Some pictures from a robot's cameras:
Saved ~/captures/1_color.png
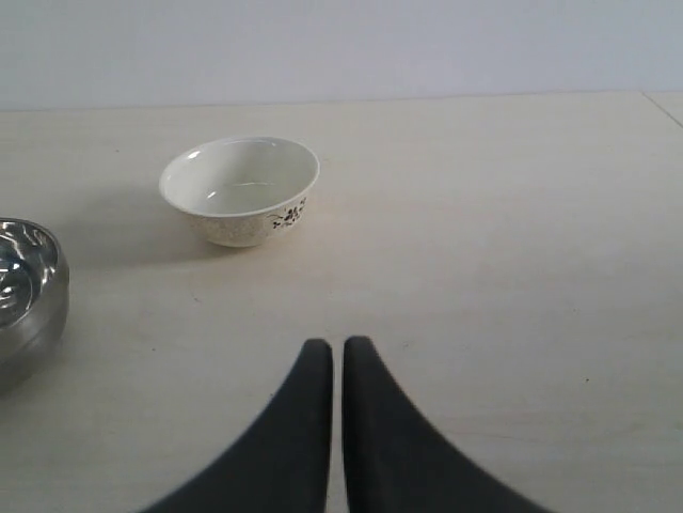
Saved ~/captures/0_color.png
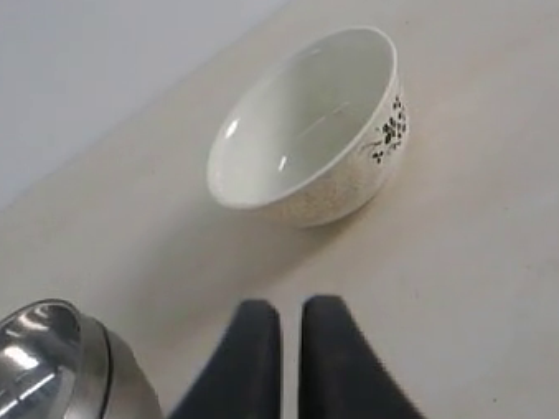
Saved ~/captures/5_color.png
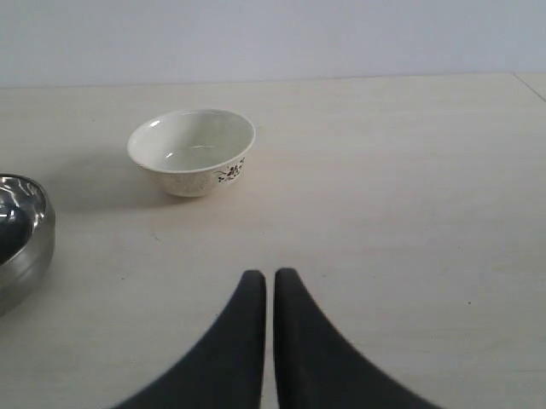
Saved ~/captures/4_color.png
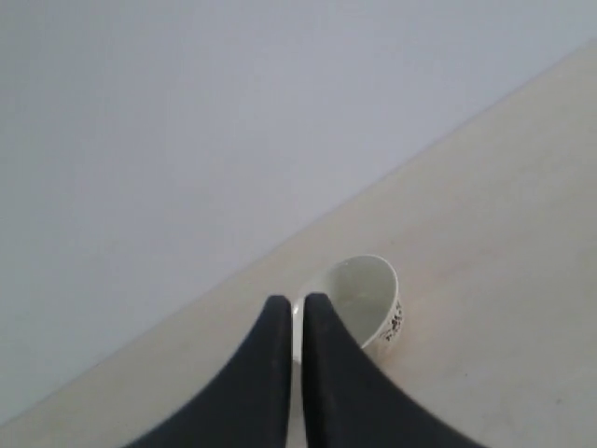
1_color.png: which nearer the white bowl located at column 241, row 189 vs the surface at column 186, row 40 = the white bowl located at column 241, row 189
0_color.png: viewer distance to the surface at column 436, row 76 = 46.9 centimetres
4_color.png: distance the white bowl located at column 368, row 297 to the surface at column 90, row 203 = 42.2 centimetres
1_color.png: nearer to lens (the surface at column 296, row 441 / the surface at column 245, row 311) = the surface at column 296, row 441
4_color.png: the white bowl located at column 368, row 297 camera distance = 48.0 centimetres
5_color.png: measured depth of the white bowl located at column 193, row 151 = 47.3 centimetres
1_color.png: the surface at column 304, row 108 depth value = 65.8 centimetres
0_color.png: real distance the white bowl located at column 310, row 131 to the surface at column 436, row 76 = 8.1 centimetres
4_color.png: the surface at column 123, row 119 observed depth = 60.9 centimetres
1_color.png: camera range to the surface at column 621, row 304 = 36.8 centimetres
